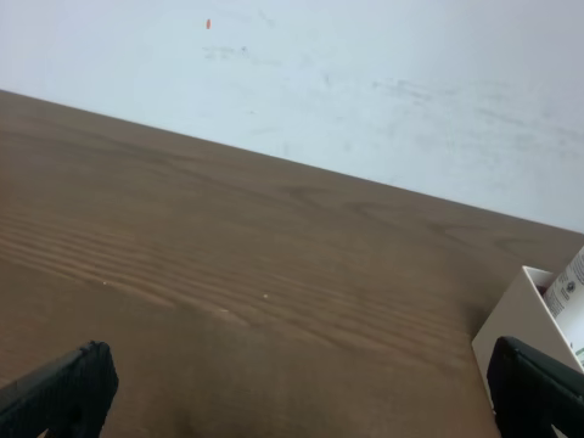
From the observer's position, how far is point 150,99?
604 mm

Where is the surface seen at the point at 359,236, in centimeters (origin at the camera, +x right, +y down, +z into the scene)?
(8.1, 2.1, 47.6)

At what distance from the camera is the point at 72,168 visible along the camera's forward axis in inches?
18.63

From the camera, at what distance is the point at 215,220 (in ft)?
1.45

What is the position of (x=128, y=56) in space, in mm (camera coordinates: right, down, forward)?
(-240, -238, 576)

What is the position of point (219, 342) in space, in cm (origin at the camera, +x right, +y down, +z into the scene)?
(-5.5, 9.4, 30.2)

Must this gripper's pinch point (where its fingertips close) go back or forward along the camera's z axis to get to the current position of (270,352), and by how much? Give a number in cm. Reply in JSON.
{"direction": "forward", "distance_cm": 21.0}

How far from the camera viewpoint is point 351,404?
0.919 ft

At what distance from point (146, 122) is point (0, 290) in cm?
38.2

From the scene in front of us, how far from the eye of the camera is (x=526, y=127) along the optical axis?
21.73 inches

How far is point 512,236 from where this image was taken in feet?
1.84

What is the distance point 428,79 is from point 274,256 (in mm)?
334

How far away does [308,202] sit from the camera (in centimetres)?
52.1

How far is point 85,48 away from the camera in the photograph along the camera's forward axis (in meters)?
0.58

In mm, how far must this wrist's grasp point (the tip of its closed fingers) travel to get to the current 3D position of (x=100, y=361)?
43

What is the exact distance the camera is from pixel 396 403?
0.29 meters

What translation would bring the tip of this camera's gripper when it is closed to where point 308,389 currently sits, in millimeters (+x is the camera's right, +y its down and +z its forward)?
(13, 89, 188)

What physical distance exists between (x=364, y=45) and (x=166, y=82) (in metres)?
0.29

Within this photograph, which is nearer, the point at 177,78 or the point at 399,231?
the point at 399,231

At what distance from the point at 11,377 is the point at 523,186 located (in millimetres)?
651

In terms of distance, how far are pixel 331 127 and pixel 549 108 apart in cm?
29.9

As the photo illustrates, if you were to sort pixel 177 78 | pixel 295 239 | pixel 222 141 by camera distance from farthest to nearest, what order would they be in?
pixel 222 141
pixel 177 78
pixel 295 239

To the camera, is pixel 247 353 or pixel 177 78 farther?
pixel 177 78

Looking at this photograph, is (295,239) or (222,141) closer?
(295,239)

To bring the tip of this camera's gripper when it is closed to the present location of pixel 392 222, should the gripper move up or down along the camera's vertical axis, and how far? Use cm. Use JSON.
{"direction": "up", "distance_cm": 3.0}

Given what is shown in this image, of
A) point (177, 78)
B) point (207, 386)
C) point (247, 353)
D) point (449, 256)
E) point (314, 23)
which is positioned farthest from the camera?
point (177, 78)

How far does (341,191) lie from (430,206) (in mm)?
139
